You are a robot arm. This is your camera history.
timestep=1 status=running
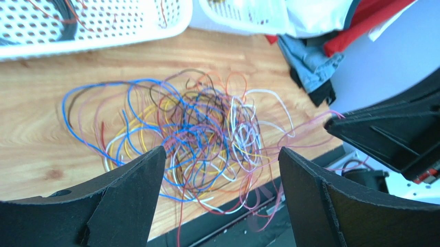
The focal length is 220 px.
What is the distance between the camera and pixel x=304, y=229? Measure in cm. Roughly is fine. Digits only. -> 10
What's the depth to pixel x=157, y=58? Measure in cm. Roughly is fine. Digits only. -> 39
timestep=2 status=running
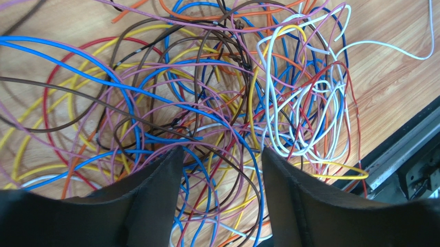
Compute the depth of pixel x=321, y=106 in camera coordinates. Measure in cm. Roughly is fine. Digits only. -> 20
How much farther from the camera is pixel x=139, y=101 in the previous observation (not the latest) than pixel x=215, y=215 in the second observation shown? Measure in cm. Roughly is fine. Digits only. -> 17
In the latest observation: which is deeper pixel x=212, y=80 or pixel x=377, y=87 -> pixel x=377, y=87
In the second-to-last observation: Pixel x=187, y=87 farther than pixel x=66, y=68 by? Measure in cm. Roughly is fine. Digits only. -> 11
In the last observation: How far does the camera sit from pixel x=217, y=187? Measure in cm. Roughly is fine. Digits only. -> 18
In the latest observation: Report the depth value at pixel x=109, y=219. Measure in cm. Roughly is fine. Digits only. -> 5
